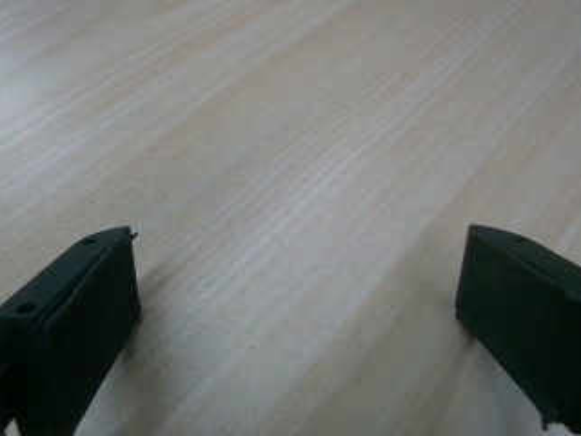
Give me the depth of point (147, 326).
Point (147, 326) sits about 9.7 cm away.
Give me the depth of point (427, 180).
Point (427, 180) sits about 12.5 cm away.
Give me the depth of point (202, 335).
Point (202, 335) sits about 9.7 cm away.
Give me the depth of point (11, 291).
Point (11, 291) sits about 9.8 cm away.
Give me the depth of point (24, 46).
Point (24, 46) sits about 14.4 cm away.
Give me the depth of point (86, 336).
Point (86, 336) sits about 6.4 cm away.
